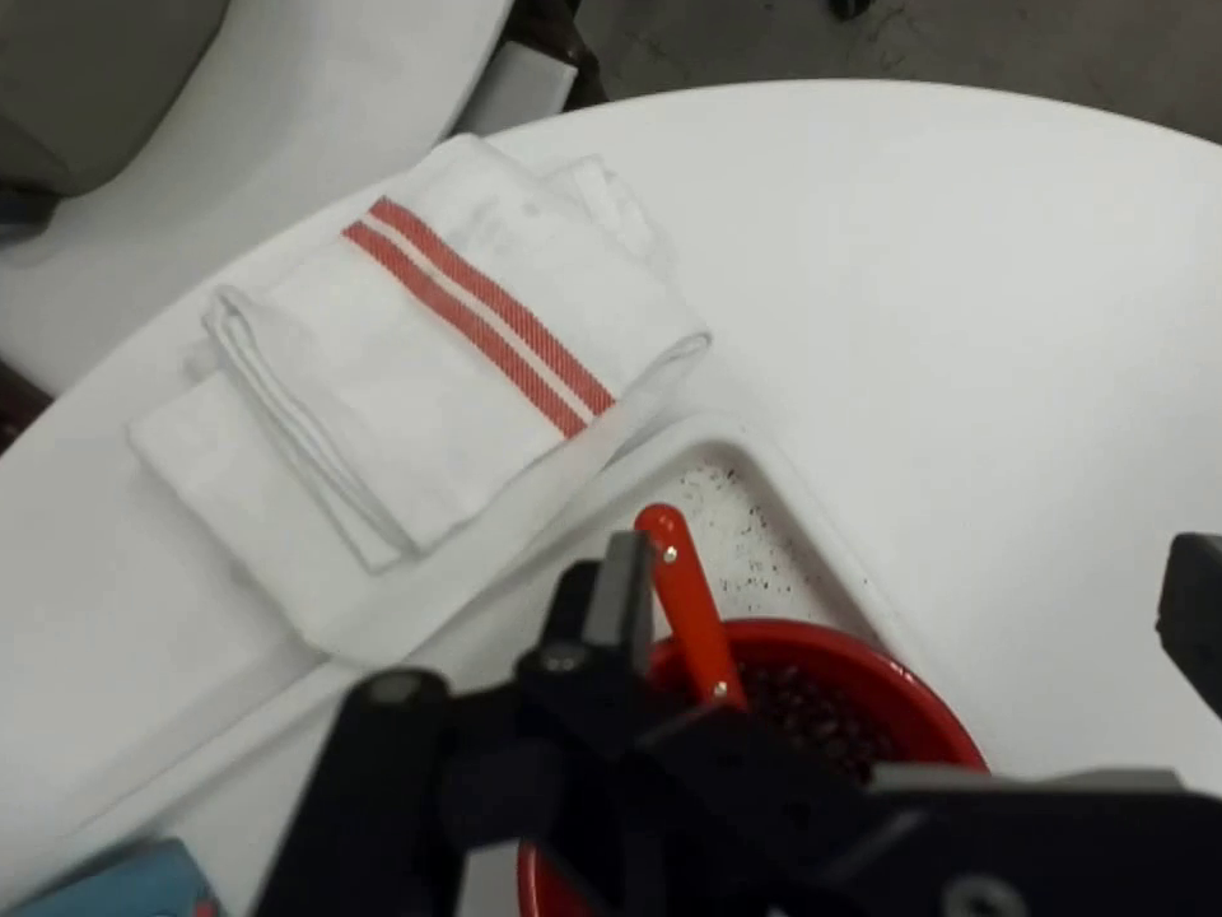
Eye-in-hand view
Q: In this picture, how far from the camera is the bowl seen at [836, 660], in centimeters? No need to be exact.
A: About 33 centimeters
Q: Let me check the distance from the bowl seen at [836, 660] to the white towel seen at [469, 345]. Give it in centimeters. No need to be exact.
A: About 18 centimeters
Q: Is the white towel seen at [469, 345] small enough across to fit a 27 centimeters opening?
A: Yes
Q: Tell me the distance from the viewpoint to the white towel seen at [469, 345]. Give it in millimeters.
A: About 358 millimeters
